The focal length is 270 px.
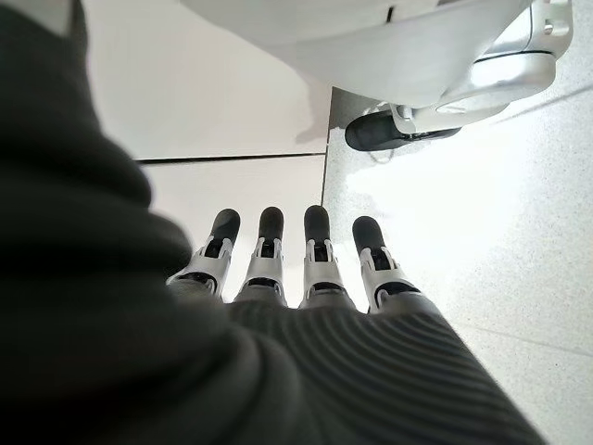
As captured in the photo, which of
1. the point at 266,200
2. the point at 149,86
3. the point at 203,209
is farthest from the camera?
the point at 266,200

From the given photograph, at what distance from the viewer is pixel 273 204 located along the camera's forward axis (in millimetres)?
316

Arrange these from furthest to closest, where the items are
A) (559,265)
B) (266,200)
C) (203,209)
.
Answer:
(559,265), (266,200), (203,209)

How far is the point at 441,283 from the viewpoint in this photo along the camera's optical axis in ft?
1.667

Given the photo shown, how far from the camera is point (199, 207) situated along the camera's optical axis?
0.207 meters

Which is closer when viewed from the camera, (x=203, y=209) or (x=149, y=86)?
(x=149, y=86)

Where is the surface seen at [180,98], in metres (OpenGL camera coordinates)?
(-0.057, 0.078, -0.171)

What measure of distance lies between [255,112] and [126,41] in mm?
126

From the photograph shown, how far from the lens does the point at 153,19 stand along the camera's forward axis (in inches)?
5.76

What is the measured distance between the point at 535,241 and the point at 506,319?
0.467ft

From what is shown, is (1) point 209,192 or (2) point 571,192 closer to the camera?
(1) point 209,192

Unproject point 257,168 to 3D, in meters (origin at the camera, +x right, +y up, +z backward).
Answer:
(-0.015, 0.056, -0.269)

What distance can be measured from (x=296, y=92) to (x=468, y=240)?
0.392 meters

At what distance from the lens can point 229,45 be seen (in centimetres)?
20.3

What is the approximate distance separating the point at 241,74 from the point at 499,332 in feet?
1.909

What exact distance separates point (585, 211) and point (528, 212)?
67 millimetres

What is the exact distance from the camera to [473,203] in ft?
1.498

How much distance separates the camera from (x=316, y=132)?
0.398m

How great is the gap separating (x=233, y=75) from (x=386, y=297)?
0.653 feet

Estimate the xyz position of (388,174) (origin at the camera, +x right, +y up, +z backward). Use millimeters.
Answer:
(216, 92, -507)

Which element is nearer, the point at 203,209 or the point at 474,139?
the point at 203,209

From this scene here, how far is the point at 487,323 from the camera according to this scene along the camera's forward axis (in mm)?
482

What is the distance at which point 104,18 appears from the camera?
124 mm
